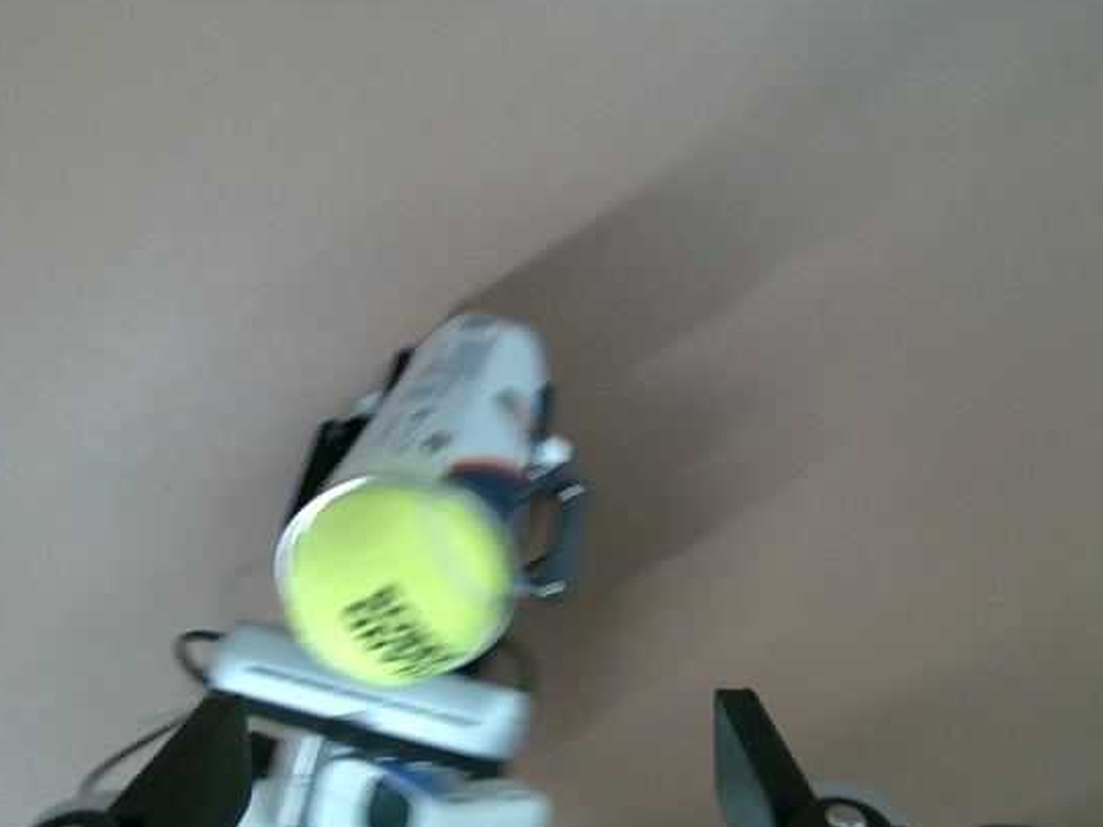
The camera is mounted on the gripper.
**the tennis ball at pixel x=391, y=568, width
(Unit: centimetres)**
7.6 centimeters

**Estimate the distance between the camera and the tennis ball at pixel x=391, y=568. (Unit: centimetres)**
25.0 centimeters

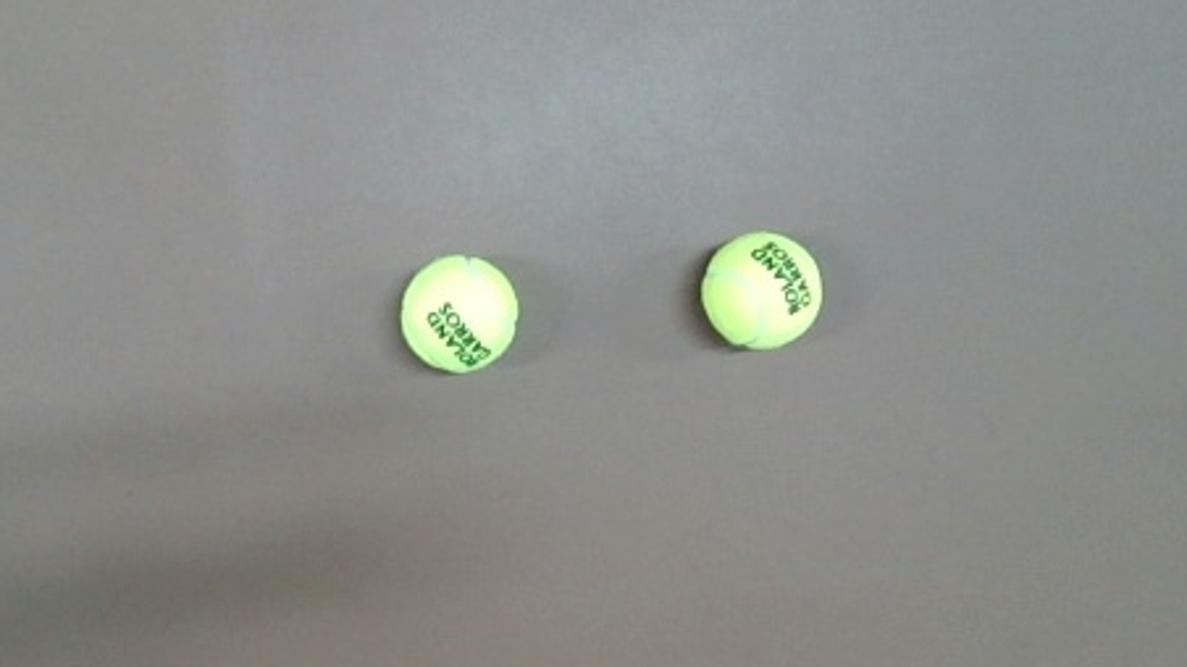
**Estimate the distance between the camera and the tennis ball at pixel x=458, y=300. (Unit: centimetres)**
57.5 centimeters

